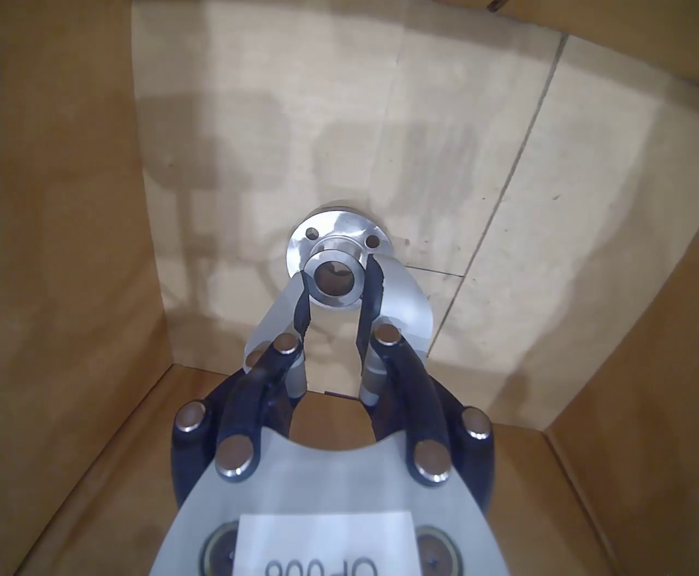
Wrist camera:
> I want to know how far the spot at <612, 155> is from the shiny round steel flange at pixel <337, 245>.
13.4 centimeters
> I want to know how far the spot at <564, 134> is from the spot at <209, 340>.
22.8 centimeters
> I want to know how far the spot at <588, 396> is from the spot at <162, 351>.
29.5 centimeters
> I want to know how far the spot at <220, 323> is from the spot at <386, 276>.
12.2 centimeters
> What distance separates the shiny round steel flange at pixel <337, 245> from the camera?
12.7 centimeters
